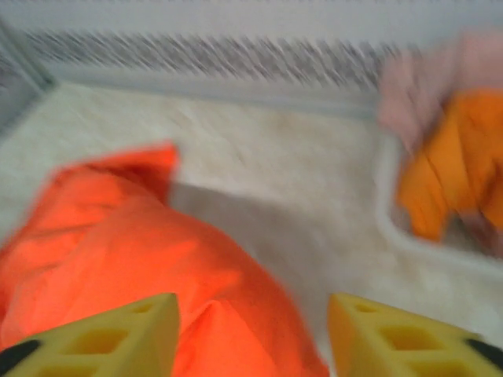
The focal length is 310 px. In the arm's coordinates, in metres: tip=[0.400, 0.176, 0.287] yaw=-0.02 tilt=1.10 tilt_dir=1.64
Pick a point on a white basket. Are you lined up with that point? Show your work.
White basket: pixel (454, 255)
Spot straight below the gripper: (289, 366)
Error right in the image ≈ 0.137 m
Error up in the image ≈ 0.079 m
Image right, in the arm's axes = (cos(yaw), sin(yaw)) = (cos(-0.02), sin(-0.02)) = (1.000, -0.020)
Image up, in the arm's axes = (-sin(yaw), cos(yaw)) = (0.020, 1.000)
Move = error right × image right + error up × image up = 0.137 × (1.000, -0.020) + 0.079 × (0.020, 1.000) = (0.139, 0.076) m
New position = tip + move = (0.400, 0.176) + (0.139, 0.076) = (0.539, 0.252) m
Length of the move = √(0.139² + 0.076²) = 0.158 m
Lined up (within 0.02 m)? 0.158 ≥ 0.02, so no
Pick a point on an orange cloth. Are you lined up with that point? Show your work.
Orange cloth: pixel (100, 247)
Spot straight below the gripper: (289, 366)
Error right in the image ≈ -0.153 m
Error up in the image ≈ 0.094 m
Image right, in the arm's axes = (cos(yaw), sin(yaw)) = (cos(-0.02), sin(-0.02)) = (1.000, -0.020)
Image up, in the arm's axes = (-sin(yaw), cos(yaw)) = (0.020, 1.000)
Move = error right × image right + error up × image up = -0.153 × (1.000, -0.020) + 0.094 × (0.020, 1.000) = (-0.151, 0.097) m
New position = tip + move = (0.400, 0.176) + (-0.151, 0.097) = (0.249, 0.273) m
Length of the move = √((-0.151)² + 0.097²) = 0.179 m
Lined up (within 0.02 m)? 0.179 ≥ 0.02, so no
